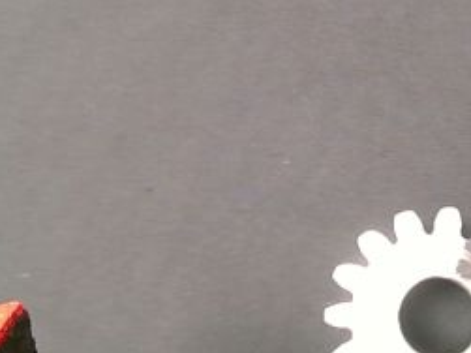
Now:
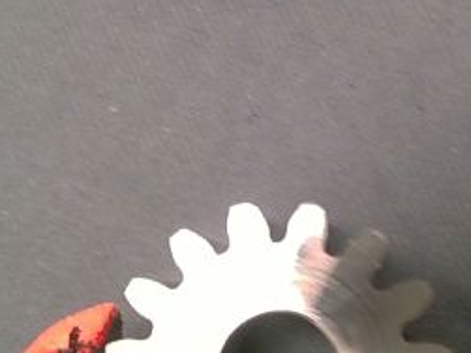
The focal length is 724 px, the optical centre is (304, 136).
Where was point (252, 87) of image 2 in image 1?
[379, 132]
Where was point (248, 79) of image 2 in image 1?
[375, 127]
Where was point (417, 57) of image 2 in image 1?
out of view
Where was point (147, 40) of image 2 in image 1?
[301, 111]
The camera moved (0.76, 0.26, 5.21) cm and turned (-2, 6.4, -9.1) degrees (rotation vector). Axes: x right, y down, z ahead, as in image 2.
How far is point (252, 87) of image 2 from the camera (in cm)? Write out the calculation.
In image 1: (379, 132)
Lens distortion: small
Corrected for the turn = (379, 132) rotated by (2, -6.4, 9.1) degrees = (300, 112)
Shift in x = 300 - 252 = 48 px
Pixels from centre = 300 - 304 = -4 px
Depth = (focal length * move right - pixels from centre * move ahead) / shift = (724 * 0.76 - (-4) * 5.21) / 48 = (550.24 - (-20.84)) / 48 = 571.08 / 48 = 11.9 cm
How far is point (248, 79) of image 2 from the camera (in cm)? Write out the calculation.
In image 1: (375, 127)
Lens distortion: small
Corrected for the turn = (375, 127) rotated by (2, -6.4, 9.1) degrees = (297, 107)
Shift in x = 297 - 248 = 49 px
Pixels from centre = 297 - 304 = -7 px
Depth = (focal length * move right - pixels from centre * move ahead) / shift = (724 * 0.76 - (-7) * 5.21) / 49 = (550.24 - (-36.47)) / 49 = 586.71 / 49 = 12.0 cm
